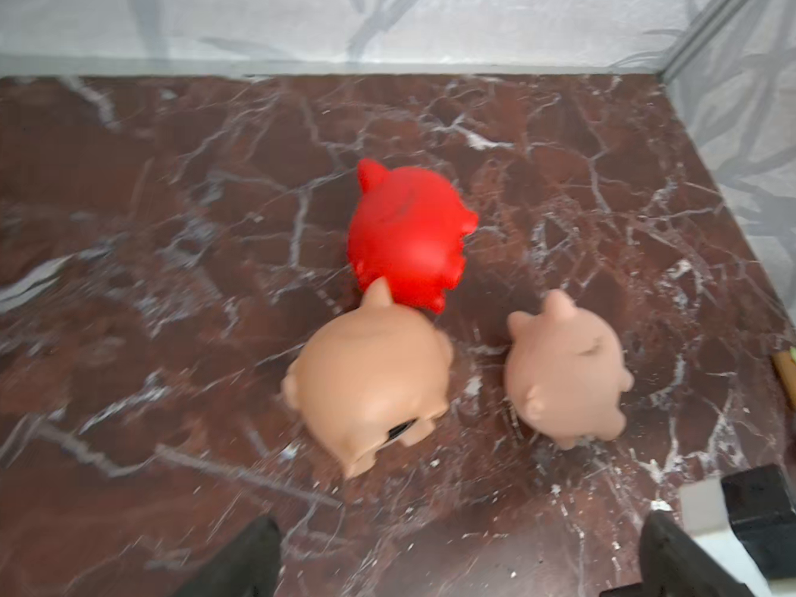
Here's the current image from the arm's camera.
* **lateral move to align with the peach-tan plastic piggy bank at column 568, row 377:** Right 3.7 inches.
* **forward end effector travel left to the peach-tan plastic piggy bank at column 568, row 377:** 8.4 inches.
